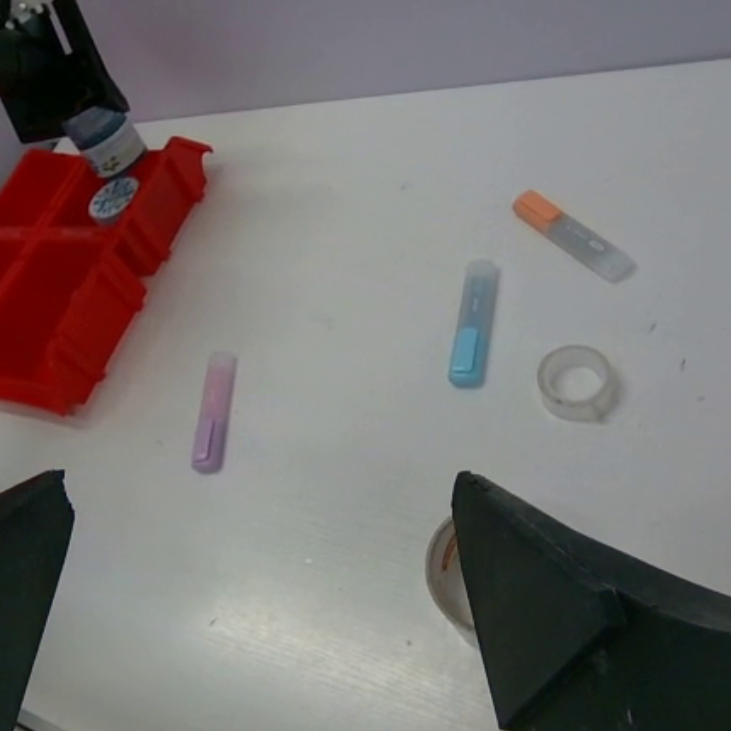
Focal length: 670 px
Please check if the white tape roll near (589, 408)'s width goes beyond 0.022 meters. True or false?
Answer: true
How far off is the purple marker near (208, 454) from whoever took this picture (m)? No need to be exact.
Answer: 0.56 meters
Which is further off, the light-blue marker near (480, 288) or the red tray?
Answer: the red tray
